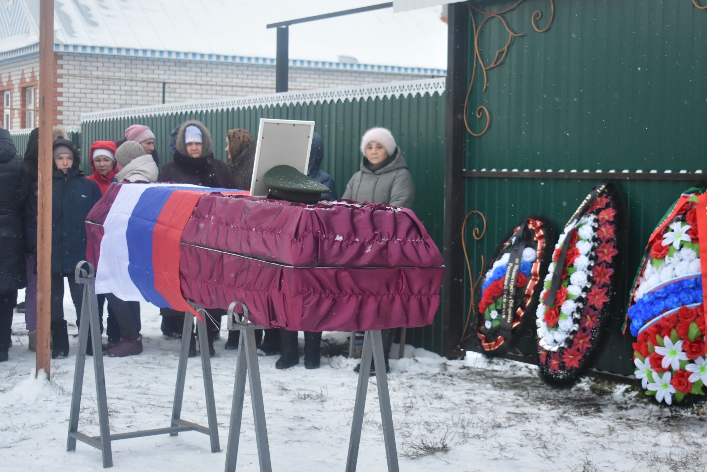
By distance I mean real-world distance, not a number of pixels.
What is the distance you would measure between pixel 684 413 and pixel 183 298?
3090mm

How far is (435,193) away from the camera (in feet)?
24.2

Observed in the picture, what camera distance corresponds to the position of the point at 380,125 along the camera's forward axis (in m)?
7.80

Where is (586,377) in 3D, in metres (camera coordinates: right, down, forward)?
(1.54, 0.93, 6.40)

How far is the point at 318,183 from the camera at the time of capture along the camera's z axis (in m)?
3.79

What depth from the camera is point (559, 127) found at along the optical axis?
646 centimetres

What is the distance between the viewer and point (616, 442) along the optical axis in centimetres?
503

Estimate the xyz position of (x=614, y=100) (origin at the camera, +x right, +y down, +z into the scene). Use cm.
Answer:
(166, -86, 612)

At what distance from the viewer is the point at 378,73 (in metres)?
20.1

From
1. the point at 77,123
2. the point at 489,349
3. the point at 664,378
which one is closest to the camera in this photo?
the point at 664,378

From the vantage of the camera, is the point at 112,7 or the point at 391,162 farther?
the point at 112,7

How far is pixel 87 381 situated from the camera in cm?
633

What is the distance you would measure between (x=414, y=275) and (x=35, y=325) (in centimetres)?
450

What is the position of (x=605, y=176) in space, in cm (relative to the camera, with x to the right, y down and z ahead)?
(161, -38, 615)

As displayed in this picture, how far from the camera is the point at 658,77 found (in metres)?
5.88

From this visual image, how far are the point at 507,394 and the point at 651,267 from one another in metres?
1.22

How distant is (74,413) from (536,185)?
3424mm

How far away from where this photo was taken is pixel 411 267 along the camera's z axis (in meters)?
3.67

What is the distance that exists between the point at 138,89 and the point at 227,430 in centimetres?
1369

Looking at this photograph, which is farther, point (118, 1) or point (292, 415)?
point (118, 1)

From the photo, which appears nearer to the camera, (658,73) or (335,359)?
(658,73)

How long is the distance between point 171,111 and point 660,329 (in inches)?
299

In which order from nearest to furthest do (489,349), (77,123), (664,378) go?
1. (664,378)
2. (489,349)
3. (77,123)
